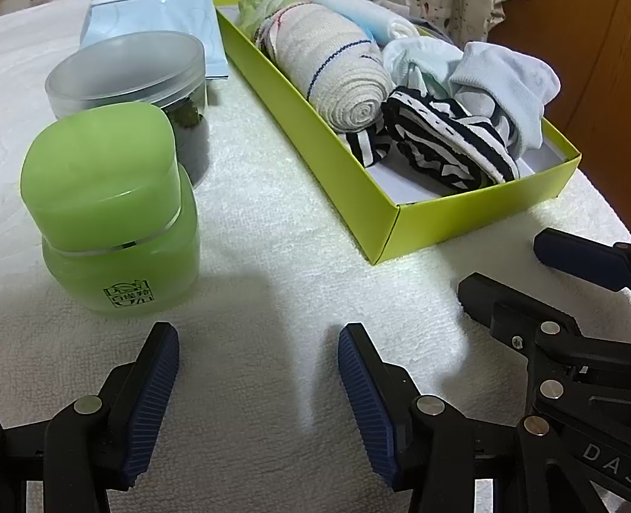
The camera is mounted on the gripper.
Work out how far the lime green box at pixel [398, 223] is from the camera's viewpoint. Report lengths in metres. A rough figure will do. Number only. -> 0.13
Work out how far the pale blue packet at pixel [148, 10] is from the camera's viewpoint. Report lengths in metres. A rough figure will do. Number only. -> 0.16
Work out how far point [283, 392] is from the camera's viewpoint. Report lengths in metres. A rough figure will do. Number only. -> 0.12
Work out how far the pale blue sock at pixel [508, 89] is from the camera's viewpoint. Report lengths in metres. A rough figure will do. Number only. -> 0.17
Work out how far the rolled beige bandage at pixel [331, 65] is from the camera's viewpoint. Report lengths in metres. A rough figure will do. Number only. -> 0.15
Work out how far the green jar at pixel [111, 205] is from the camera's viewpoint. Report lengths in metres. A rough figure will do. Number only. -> 0.08
